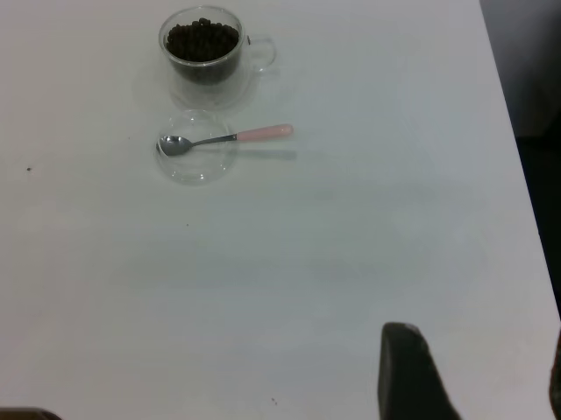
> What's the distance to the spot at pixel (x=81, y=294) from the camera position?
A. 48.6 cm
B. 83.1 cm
A
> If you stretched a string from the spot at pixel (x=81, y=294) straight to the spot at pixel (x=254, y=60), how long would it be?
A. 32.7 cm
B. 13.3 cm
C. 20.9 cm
A
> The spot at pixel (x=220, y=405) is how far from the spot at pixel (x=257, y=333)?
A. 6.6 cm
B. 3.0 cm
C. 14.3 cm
A
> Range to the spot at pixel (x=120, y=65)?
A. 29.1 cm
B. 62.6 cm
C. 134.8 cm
B
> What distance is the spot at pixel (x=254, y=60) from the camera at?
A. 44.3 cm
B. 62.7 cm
B
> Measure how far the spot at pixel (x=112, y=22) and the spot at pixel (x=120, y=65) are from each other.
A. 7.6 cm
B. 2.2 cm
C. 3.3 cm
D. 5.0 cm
A
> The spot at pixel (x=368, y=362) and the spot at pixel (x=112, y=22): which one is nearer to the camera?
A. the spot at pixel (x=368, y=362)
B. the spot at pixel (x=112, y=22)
A
